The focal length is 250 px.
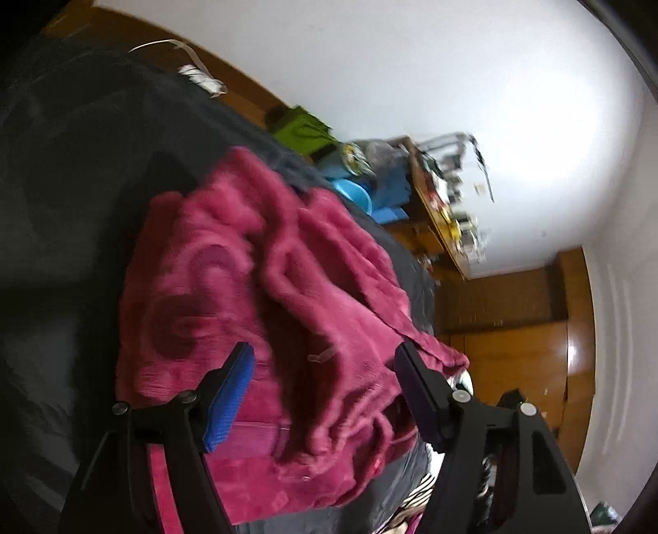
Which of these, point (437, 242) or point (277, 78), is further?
point (437, 242)

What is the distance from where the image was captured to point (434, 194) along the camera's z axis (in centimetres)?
155.5

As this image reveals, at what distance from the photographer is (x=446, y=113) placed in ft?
4.021

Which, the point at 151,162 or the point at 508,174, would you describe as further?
the point at 508,174

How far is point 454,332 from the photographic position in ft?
11.960

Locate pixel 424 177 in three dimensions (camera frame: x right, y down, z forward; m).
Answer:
(0.667, -0.704, 1.523)

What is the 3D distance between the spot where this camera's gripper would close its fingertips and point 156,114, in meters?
0.277

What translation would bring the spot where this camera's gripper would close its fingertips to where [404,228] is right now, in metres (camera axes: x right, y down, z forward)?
(0.558, -0.408, 1.569)

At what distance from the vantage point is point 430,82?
1025 mm

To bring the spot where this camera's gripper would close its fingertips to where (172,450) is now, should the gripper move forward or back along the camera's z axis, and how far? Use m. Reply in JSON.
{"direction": "back", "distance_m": 0.084}

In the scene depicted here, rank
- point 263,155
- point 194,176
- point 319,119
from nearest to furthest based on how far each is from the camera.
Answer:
point 194,176
point 263,155
point 319,119

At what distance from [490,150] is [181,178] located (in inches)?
80.18

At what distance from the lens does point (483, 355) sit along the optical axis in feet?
10.370

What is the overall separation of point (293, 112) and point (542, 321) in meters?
4.264

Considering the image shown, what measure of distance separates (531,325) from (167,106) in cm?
437.3

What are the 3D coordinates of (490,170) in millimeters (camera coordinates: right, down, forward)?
(1349, -906, 1611)

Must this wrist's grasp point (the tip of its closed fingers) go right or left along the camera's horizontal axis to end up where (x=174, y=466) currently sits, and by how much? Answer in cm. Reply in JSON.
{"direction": "left", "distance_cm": 3.7}

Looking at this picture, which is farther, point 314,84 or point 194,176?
point 314,84

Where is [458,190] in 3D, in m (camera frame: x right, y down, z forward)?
(1.157, -0.786, 1.889)

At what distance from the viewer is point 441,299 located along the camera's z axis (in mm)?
3997

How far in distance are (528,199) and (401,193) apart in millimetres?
1540

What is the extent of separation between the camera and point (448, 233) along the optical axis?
190.3 centimetres

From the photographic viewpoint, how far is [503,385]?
9.239ft

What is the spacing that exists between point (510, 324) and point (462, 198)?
247.4 cm

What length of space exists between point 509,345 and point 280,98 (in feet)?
13.177

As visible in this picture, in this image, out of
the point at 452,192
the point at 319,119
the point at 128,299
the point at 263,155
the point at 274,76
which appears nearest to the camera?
the point at 128,299

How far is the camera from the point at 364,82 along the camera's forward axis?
43.55 inches
